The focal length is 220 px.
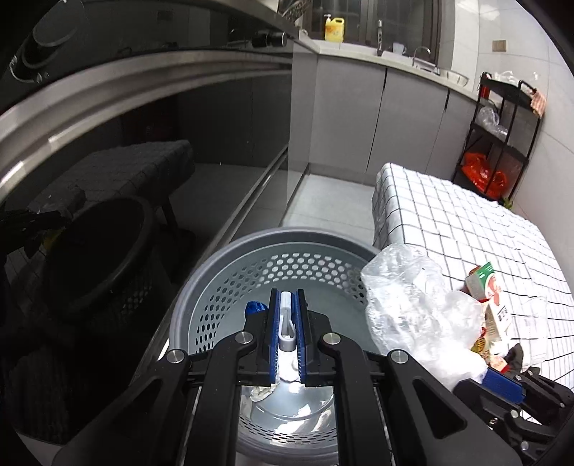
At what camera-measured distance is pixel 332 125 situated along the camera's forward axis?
106.6 centimetres

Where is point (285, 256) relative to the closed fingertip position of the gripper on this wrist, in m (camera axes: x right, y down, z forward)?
(-0.003, -0.013, 0.167)

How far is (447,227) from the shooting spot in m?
0.34

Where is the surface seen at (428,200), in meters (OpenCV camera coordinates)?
(0.304, -0.086, 0.400)

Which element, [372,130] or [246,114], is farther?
[372,130]

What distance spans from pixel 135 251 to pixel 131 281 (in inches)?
1.36

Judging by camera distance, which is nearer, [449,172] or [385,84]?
[385,84]

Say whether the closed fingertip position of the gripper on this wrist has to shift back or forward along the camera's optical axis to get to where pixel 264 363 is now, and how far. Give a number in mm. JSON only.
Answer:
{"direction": "back", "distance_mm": 63}

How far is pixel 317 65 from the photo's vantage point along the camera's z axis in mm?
846

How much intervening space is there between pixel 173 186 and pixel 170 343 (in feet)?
0.58

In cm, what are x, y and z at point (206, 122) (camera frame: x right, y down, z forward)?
(-11.1, -16.2, 25.7)

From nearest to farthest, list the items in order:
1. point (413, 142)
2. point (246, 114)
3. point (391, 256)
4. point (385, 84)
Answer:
point (391, 256) < point (246, 114) < point (385, 84) < point (413, 142)

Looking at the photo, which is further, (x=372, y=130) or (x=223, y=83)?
(x=372, y=130)

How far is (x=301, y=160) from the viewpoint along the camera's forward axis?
1010 millimetres

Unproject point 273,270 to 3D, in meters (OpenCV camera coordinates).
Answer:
(-0.019, 0.043, 0.308)

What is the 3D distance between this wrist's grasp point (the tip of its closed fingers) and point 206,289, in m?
0.14

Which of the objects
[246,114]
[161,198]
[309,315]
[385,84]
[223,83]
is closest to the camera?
[309,315]

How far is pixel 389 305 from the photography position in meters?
0.13

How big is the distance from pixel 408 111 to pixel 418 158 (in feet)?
0.92

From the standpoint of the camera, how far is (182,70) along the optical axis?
173 millimetres

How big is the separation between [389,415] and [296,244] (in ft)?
0.80

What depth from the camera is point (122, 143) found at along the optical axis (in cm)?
14.3

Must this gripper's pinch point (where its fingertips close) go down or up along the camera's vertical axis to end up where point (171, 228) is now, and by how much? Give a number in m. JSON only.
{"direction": "up", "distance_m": 0.049}

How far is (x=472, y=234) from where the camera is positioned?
0.33m

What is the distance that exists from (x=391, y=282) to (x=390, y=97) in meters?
1.13

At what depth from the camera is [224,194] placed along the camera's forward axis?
1.218ft

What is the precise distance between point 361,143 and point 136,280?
1.20 m
